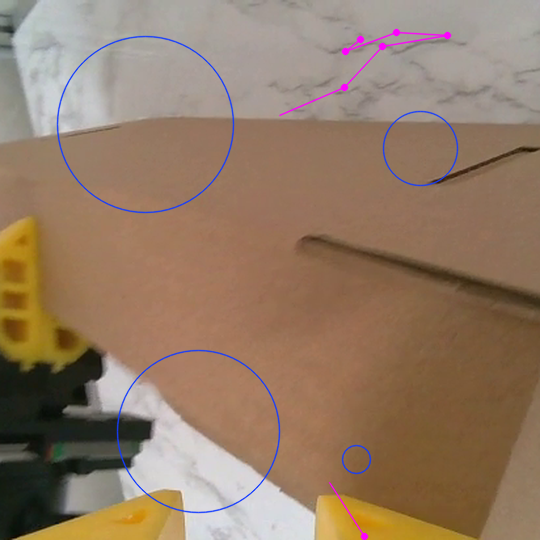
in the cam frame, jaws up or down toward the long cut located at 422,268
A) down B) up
B
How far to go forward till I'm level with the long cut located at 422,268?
0.020 meters.
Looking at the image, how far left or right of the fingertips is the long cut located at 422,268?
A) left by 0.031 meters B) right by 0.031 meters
B
